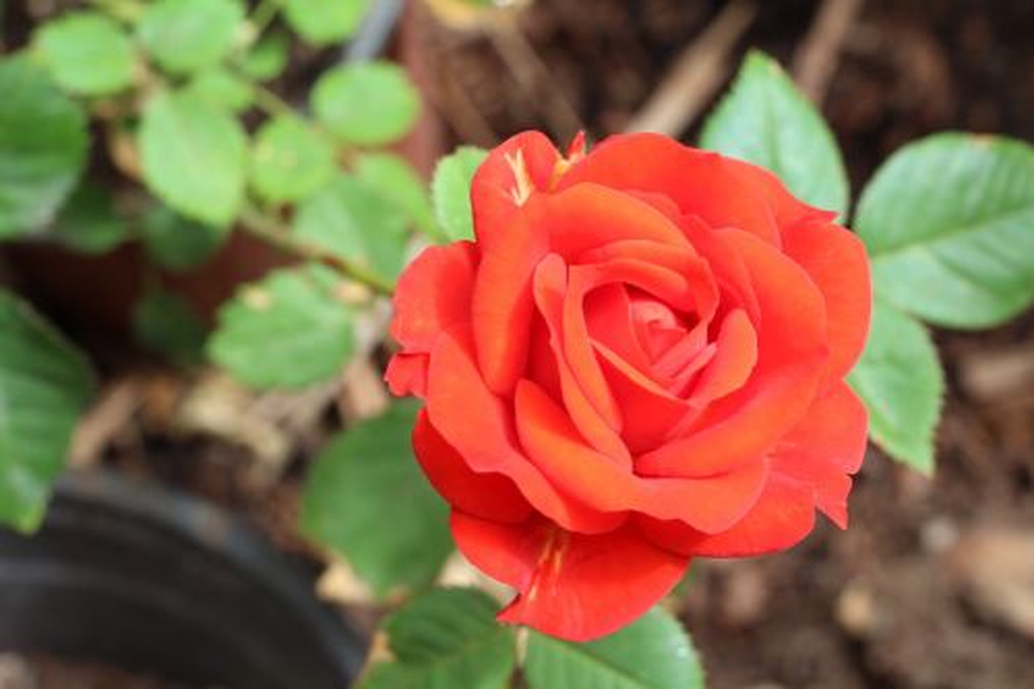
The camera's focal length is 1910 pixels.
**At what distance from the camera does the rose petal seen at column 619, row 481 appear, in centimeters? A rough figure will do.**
24 cm

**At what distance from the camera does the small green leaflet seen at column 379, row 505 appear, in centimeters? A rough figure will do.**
35 cm

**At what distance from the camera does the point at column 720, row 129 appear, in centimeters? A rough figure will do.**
32 cm

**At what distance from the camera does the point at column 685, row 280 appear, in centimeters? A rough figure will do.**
25 cm

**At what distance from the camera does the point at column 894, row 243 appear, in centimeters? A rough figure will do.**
32 cm

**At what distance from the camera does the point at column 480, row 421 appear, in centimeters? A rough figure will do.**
24 cm

